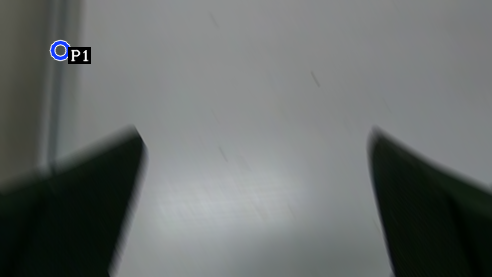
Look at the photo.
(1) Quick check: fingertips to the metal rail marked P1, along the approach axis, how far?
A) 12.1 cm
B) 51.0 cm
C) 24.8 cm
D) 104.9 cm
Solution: C)
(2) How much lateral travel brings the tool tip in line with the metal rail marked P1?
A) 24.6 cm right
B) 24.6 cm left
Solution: B)
